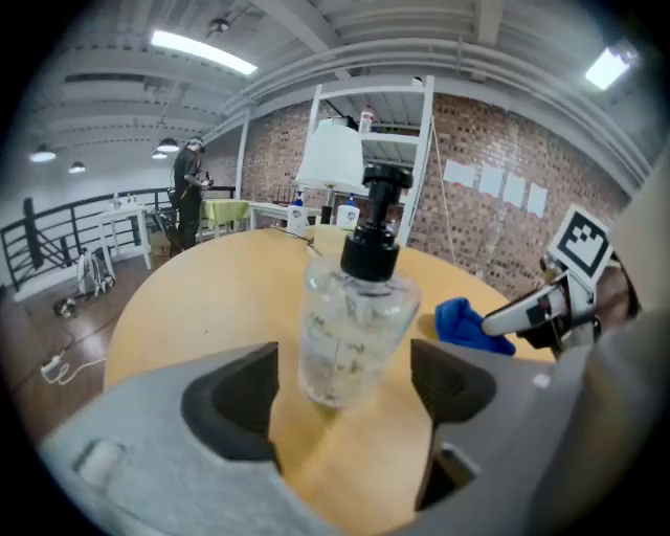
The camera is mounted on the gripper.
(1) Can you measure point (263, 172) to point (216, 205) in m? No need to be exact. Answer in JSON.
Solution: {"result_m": 1.2}
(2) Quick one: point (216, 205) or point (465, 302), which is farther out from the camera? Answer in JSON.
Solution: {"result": "point (216, 205)"}
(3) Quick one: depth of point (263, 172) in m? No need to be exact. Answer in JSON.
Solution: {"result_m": 2.3}
